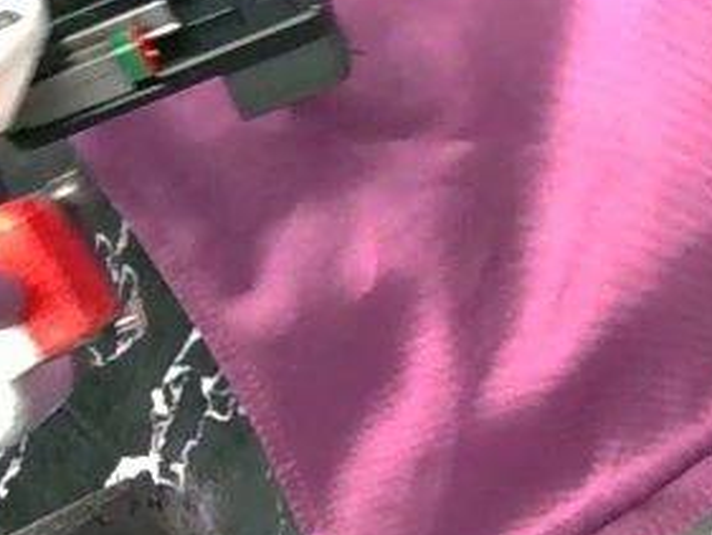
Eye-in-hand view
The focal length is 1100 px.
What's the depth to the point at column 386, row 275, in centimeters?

30.5 centimeters.

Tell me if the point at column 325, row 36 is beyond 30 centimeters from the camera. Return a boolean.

False

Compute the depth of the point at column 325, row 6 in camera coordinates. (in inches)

Roughly 7.7 inches.

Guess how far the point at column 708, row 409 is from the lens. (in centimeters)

It's 26.3 centimeters away.

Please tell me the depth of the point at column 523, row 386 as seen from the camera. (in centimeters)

I'd say 28.5 centimeters.

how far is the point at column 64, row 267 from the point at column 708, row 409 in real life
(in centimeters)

Just about 16.9 centimeters.

